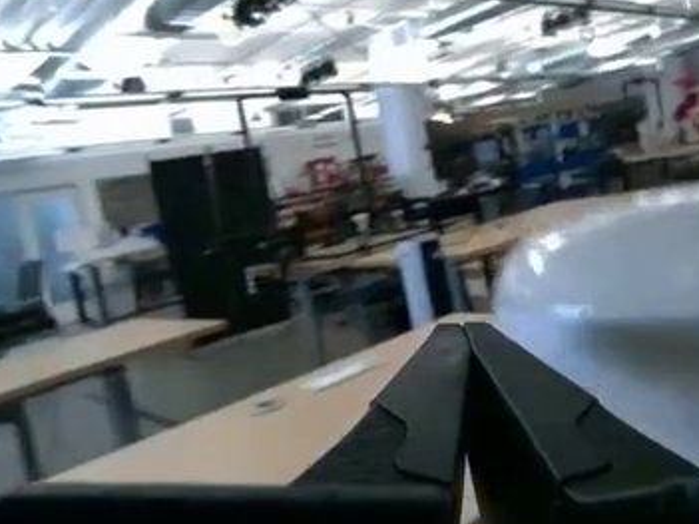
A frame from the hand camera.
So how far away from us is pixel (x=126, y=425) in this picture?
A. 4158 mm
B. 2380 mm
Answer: B.
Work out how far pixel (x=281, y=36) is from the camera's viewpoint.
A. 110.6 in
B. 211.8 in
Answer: B.
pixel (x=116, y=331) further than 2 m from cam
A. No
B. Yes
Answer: B.
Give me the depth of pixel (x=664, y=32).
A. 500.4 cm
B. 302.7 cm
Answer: A.
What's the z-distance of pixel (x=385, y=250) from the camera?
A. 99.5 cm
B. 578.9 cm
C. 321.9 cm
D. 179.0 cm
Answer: C.
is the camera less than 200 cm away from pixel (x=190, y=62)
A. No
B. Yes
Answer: A.
